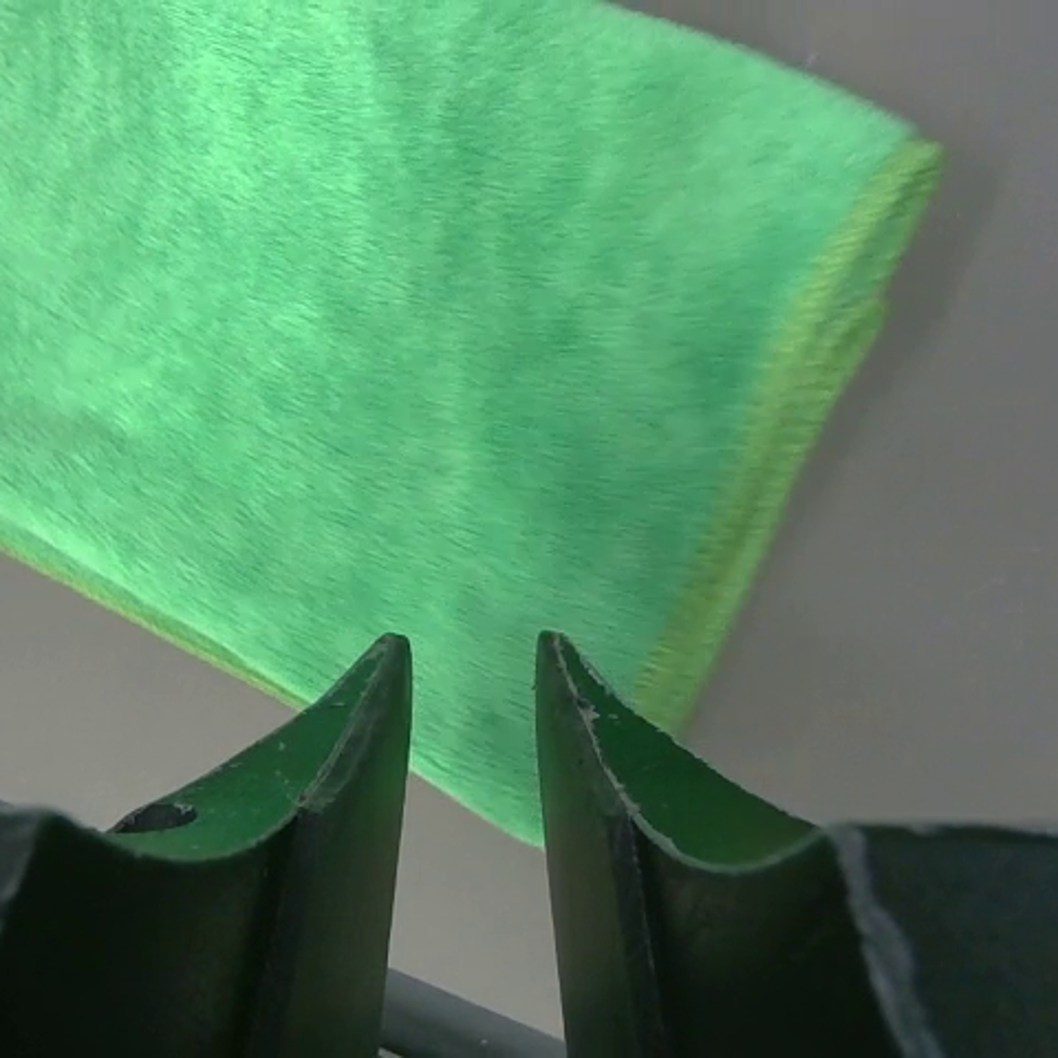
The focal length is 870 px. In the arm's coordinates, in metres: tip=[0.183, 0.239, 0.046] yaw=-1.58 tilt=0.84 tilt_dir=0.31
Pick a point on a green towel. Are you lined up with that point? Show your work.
Green towel: at (314, 325)
Where the gripper would land if lowered vertically: (527, 621)
Error right in the image ≈ -0.051 m
Error up in the image ≈ 0.063 m
Image right, in the arm's axes = (cos(yaw), sin(yaw)) = (cos(-1.58), sin(-1.58)) = (-0.009, -1.000)
Image up, in the arm's axes = (-sin(yaw), cos(yaw)) = (1.000, -0.009)
Move = error right × image right + error up × image up = -0.051 × (-0.009, -1.000) + 0.063 × (1.000, -0.009) = (0.063, 0.050) m
New position = tip + move = (0.183, 0.239) + (0.063, 0.050) = (0.246, 0.289) m
Distance to move = √(0.063² + 0.050²) = 0.080 m
Lined up (within 0.02 m)? 0.080 ≥ 0.02, so no
